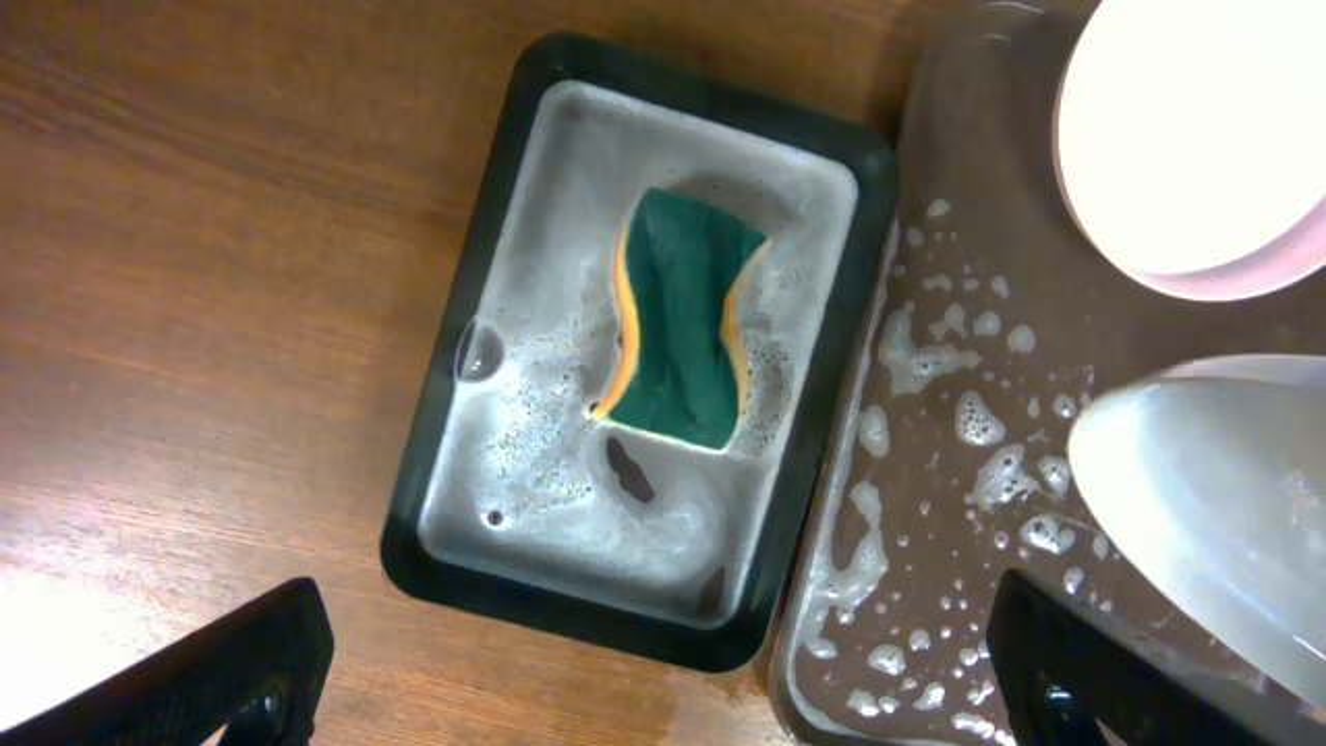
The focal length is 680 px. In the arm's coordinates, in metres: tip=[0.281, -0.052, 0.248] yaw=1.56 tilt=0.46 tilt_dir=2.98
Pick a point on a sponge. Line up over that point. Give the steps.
Sponge: at (684, 322)
Spot straight below the gripper: (625, 437)
Error right in the picture: about 0.026 m
Error up in the picture: about 0.057 m
Picture right, in the arm's axes = (cos(yaw), sin(yaw)) = (cos(1.56), sin(1.56)) = (0.011, 1.000)
Picture up, in the arm's axes = (-sin(yaw), cos(yaw)) = (-1.000, 0.011)
Move = error right * picture right + error up * picture up = 0.026 * (0.011, 1.000) + 0.057 * (-1.000, 0.011) = (-0.057, 0.027) m
New position = tip + move = (0.281, -0.052) + (-0.057, 0.027) = (0.224, -0.025) m
Distance to move = sqrt((-0.057)^2 + 0.027^2) = 0.063 m
Lined up before the move (within 0.02 m)? 0.063 >= 0.02, so no
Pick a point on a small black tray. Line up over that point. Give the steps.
Small black tray: at (446, 446)
Spot straight below the gripper: (625, 437)
Error right in the picture: about -0.090 m
Error up in the picture: about -0.005 m
Picture right, in the arm's axes = (cos(yaw), sin(yaw)) = (cos(1.56), sin(1.56)) = (0.011, 1.000)
Picture up, in the arm's axes = (-sin(yaw), cos(yaw)) = (-1.000, 0.011)
Move = error right * picture right + error up * picture up = -0.090 * (0.011, 1.000) + (-0.005) * (-1.000, 0.011) = (0.004, -0.090) m
New position = tip + move = (0.281, -0.052) + (0.004, -0.090) = (0.285, -0.142) m
Distance to move = sqrt(0.004^2 + (-0.090)^2) = 0.090 m
Lined up before the move (within 0.02 m)? 0.090 >= 0.02, so no
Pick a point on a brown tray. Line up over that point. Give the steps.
Brown tray: at (933, 477)
Spot straight below the gripper: (625, 437)
Error right in the picture: about 0.166 m
Error up in the picture: about -0.021 m
Picture right, in the arm's axes = (cos(yaw), sin(yaw)) = (cos(1.56), sin(1.56)) = (0.011, 1.000)
Picture up, in the arm's axes = (-sin(yaw), cos(yaw)) = (-1.000, 0.011)
Move = error right * picture right + error up * picture up = 0.166 * (0.011, 1.000) + (-0.021) * (-1.000, 0.011) = (0.023, 0.166) m
New position = tip + move = (0.281, -0.052) + (0.023, 0.166) = (0.304, 0.114) m
Distance to move = sqrt(0.023^2 + 0.166^2) = 0.168 m
Lined up before the move (within 0.02 m)? 0.168 >= 0.02, so no
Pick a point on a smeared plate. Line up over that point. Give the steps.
Smeared plate: at (1202, 146)
Spot straight below the gripper: (625, 437)
Error right in the picture: about 0.312 m
Error up in the picture: about 0.161 m
Picture right, in the arm's axes = (cos(yaw), sin(yaw)) = (cos(1.56), sin(1.56)) = (0.011, 1.000)
Picture up, in the arm's axes = (-sin(yaw), cos(yaw)) = (-1.000, 0.011)
Move = error right * picture right + error up * picture up = 0.312 * (0.011, 1.000) + 0.161 * (-1.000, 0.011) = (-0.158, 0.314) m
New position = tip + move = (0.281, -0.052) + (-0.158, 0.314) = (0.123, 0.262) m
Distance to move = sqrt((-0.158)^2 + 0.314^2) = 0.352 m
Lined up before the move (within 0.02 m)? 0.352 >= 0.02, so no
